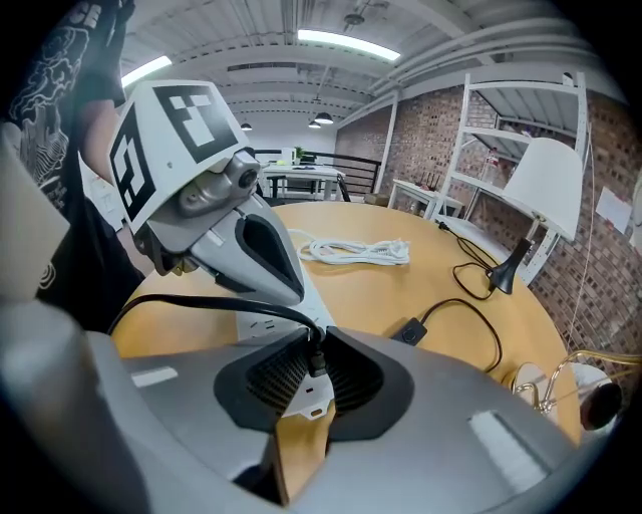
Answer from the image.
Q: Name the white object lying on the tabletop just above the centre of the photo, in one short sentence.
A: It is a bundled white cable.
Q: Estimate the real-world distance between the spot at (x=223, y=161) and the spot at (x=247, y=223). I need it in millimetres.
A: roughly 55 millimetres
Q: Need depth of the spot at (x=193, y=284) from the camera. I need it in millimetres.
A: roughly 187 millimetres
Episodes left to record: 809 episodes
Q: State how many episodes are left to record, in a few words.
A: 809 episodes
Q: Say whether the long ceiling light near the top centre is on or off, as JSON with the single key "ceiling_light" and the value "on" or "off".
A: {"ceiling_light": "on"}
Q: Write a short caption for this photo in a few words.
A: Grippers and cables at a round wooden table
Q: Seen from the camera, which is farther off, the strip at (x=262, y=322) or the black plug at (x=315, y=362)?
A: the strip
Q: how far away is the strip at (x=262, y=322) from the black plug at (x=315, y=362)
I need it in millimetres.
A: roughly 65 millimetres
